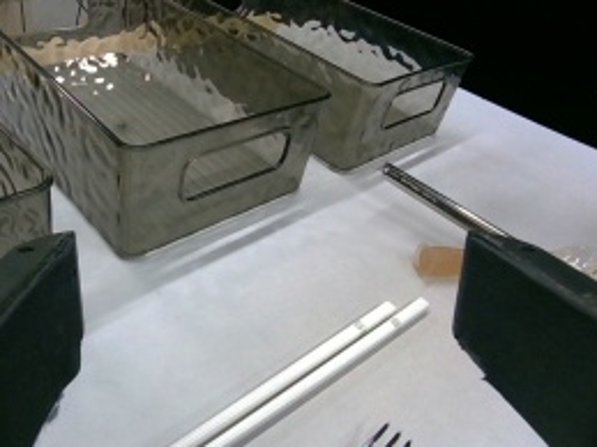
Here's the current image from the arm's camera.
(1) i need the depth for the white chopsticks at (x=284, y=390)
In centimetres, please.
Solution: 24
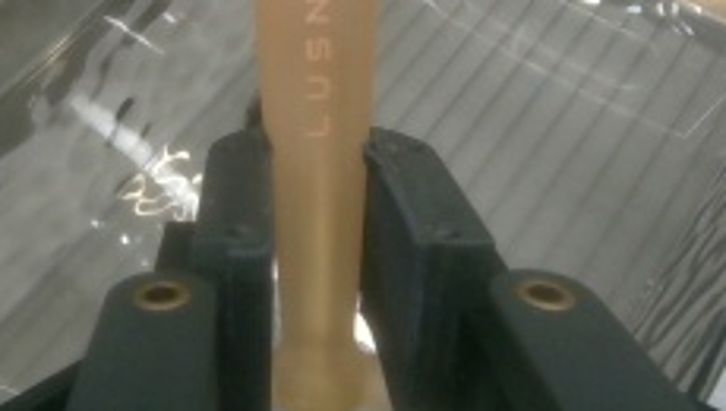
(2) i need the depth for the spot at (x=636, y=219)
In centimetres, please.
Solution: 23
